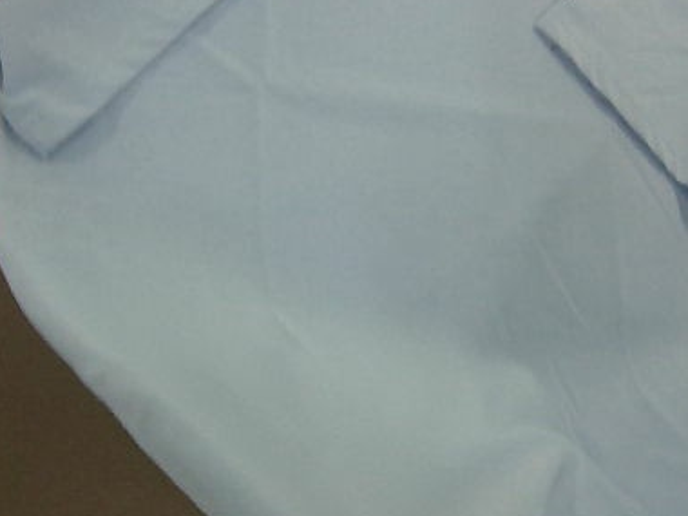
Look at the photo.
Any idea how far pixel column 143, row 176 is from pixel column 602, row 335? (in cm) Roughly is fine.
The actual distance between pixel column 143, row 176 and pixel column 602, row 335 is close to 29 cm.
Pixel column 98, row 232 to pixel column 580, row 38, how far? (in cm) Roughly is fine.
The distance of pixel column 98, row 232 from pixel column 580, row 38 is about 34 cm.
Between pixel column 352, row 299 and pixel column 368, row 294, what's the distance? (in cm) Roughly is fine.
The actual distance between pixel column 352, row 299 and pixel column 368, row 294 is close to 1 cm.
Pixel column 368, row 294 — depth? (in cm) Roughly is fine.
Along the camera's viewing axis, pixel column 368, row 294 is 47 cm out.
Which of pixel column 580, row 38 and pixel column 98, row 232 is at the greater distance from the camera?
As for pixel column 580, row 38 and pixel column 98, row 232, the farther away is pixel column 580, row 38.
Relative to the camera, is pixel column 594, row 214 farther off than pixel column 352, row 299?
yes
